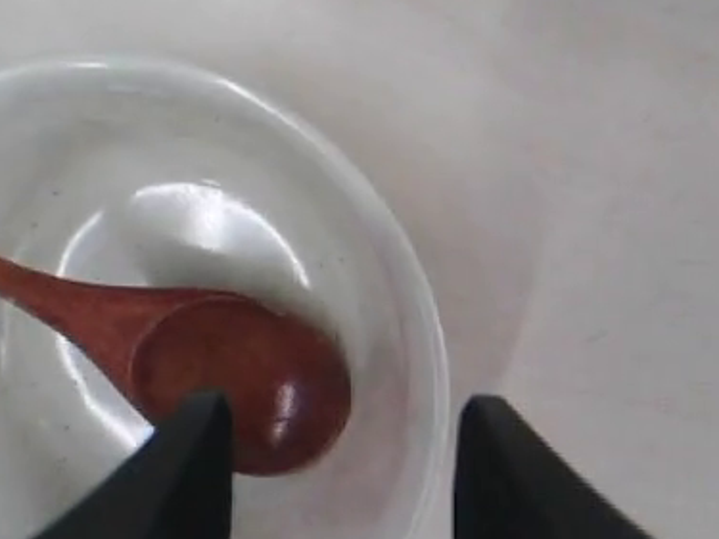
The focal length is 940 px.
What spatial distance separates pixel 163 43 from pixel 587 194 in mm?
105

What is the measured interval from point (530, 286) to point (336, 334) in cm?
4.7

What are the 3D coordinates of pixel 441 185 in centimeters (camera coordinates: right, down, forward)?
(1.9, -2.0, 22.0)

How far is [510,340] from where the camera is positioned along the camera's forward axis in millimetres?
226

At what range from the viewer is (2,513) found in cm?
23.6

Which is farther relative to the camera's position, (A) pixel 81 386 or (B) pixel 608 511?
(A) pixel 81 386

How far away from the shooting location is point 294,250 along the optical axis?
8.93 inches

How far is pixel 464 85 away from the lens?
0.704 ft

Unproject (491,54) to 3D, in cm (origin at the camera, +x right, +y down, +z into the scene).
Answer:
(3.0, -4.8, 21.2)

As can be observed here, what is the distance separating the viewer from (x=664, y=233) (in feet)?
0.712

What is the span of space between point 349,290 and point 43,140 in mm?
82

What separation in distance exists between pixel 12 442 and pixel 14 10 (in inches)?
4.27

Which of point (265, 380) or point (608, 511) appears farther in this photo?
point (265, 380)

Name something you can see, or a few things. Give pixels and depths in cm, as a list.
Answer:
- red-brown wooden spoon (227, 367): 20.1 cm
- off-white bowl (52, 445): 24.1 cm

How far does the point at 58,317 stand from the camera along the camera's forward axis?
19.7 cm

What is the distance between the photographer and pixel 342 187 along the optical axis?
0.223m

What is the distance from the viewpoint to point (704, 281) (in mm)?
218
